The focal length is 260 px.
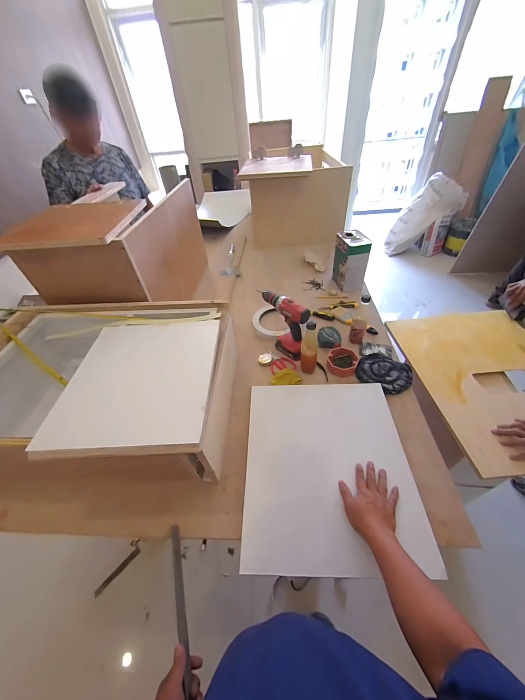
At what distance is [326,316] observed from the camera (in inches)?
43.76

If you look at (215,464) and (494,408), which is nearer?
(215,464)

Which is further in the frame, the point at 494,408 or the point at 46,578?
the point at 46,578

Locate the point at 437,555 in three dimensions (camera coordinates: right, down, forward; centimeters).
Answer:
(35.9, 42.3, 53.9)

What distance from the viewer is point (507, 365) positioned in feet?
3.03

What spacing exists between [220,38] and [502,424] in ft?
9.40

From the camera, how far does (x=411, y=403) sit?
80.8 cm

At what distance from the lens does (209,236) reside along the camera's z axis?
1782 mm

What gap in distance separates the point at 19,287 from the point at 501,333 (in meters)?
2.78

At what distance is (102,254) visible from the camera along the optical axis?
2.561 ft

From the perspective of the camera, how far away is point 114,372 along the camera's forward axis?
2.160 ft

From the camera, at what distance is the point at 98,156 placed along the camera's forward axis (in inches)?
52.38

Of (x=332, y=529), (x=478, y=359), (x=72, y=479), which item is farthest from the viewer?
(x=478, y=359)

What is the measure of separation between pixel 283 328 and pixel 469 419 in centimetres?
69.3

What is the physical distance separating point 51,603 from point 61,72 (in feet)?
7.58

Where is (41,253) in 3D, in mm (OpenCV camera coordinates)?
(-669, -293, 792)

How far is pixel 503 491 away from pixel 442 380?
764 mm

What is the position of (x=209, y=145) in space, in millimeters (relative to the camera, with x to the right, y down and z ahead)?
(-473, -1809, 2317)

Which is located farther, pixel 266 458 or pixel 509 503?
pixel 509 503

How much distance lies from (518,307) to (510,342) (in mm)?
188

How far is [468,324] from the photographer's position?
1106 millimetres

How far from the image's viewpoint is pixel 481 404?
0.84m

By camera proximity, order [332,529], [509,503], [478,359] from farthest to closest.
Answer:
[509,503] > [478,359] > [332,529]
